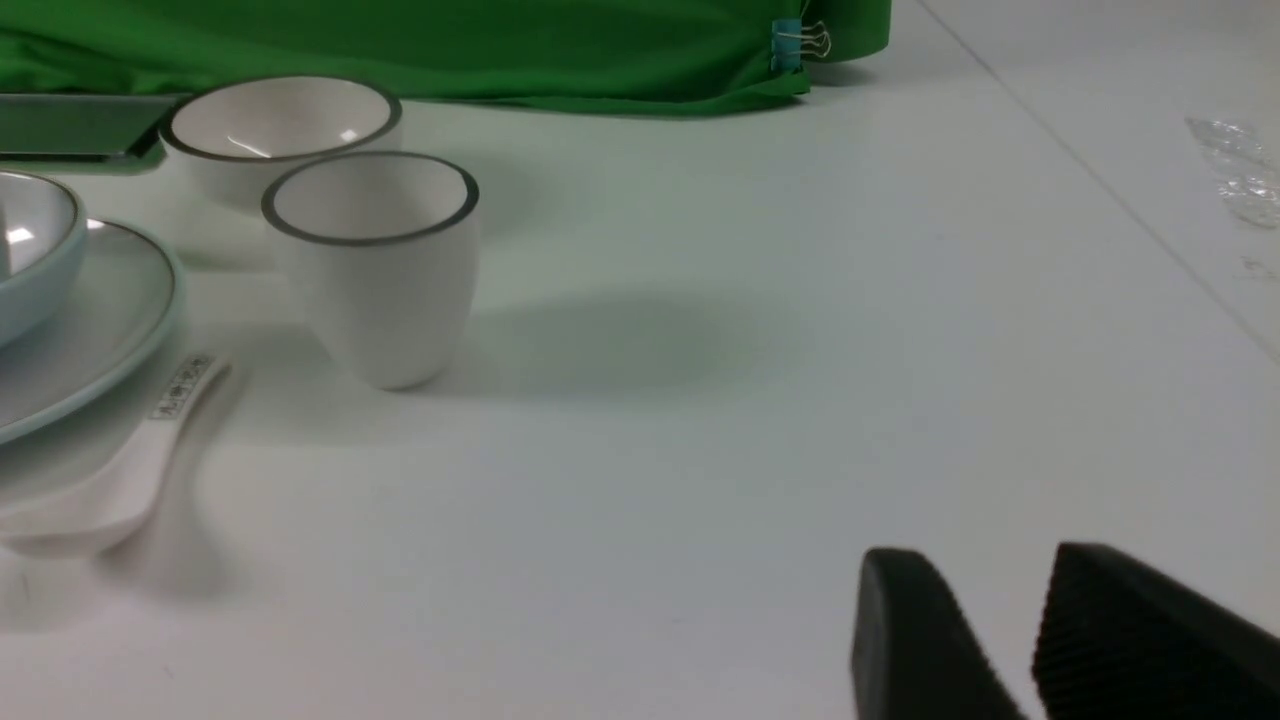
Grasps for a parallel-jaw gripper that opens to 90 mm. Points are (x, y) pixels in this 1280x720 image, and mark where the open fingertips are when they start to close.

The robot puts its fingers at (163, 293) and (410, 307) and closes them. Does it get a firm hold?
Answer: No

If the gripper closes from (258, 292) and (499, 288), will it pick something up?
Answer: Yes

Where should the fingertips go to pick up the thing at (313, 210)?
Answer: [[257, 269], [499, 240]]

